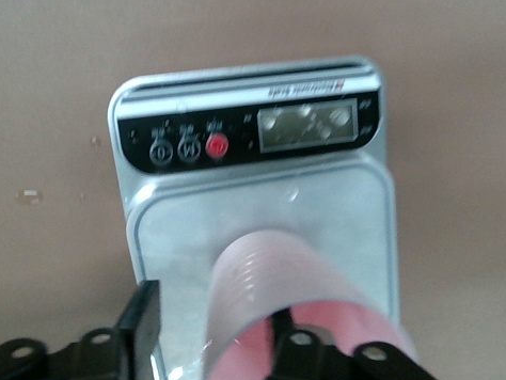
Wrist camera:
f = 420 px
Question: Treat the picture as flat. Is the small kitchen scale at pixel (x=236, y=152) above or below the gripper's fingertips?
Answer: above

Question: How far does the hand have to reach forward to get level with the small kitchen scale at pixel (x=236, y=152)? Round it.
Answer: 6 centimetres

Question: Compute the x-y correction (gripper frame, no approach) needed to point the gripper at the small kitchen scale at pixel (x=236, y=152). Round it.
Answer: right 1 centimetre / up 6 centimetres

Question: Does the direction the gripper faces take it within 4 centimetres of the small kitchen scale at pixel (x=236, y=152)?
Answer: no

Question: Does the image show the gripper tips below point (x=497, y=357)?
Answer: no

